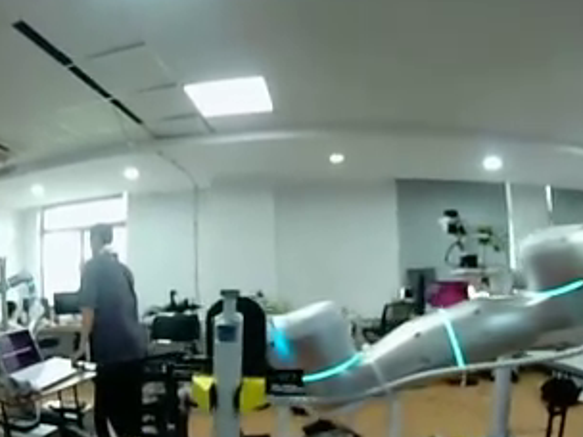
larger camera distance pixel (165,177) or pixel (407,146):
pixel (165,177)
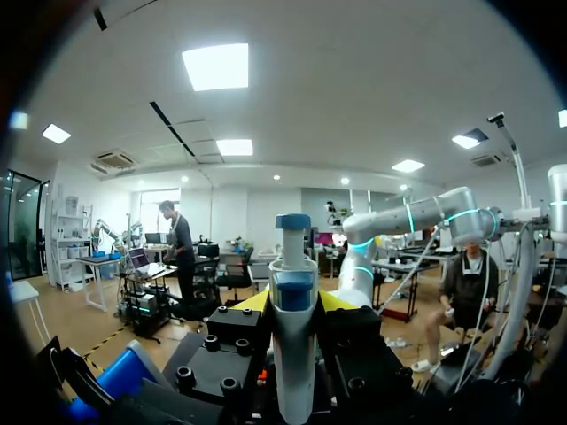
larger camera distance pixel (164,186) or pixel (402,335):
pixel (164,186)
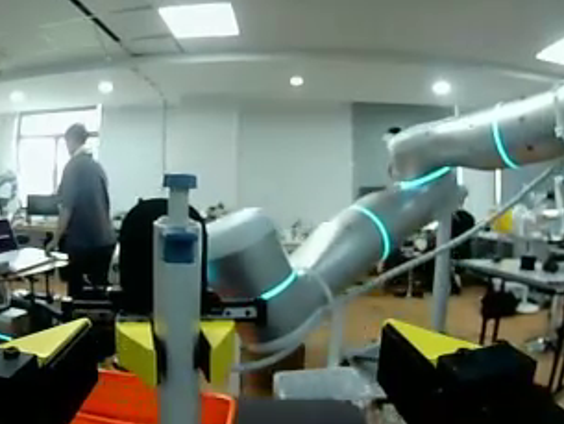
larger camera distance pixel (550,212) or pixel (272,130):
pixel (272,130)
